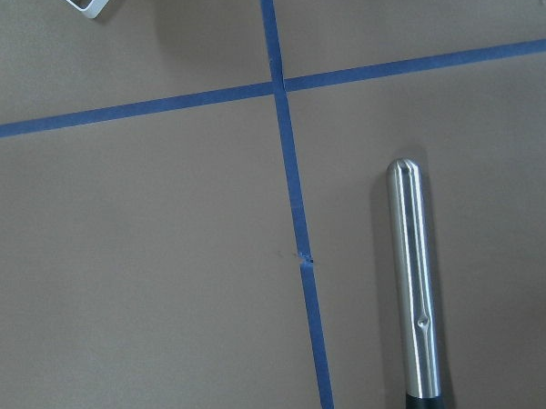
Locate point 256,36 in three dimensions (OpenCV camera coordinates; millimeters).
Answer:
(-13, -129, 327)

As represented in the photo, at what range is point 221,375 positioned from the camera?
333mm

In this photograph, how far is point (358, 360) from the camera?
0.328 meters

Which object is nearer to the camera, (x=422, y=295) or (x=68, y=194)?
(x=422, y=295)

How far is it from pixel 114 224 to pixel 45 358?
0.123 metres

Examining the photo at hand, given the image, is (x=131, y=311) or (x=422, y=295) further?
(x=131, y=311)

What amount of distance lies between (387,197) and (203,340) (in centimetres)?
18.2

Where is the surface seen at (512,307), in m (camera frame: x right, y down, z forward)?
(0.185, 0.080, 0.323)

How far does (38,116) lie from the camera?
335 mm

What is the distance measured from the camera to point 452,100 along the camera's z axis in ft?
1.057

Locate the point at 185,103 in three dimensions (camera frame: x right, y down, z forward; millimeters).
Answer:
(-68, -79, 330)

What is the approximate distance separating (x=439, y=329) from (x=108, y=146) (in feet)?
0.965

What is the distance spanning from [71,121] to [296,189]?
18.4cm

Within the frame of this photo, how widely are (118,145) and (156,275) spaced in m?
0.106

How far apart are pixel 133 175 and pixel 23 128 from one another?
0.095m

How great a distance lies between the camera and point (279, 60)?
0.327 meters

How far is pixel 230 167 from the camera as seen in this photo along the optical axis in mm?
330

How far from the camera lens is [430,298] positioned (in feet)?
1.034

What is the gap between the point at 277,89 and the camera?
0.327 meters

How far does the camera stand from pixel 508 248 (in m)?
0.322
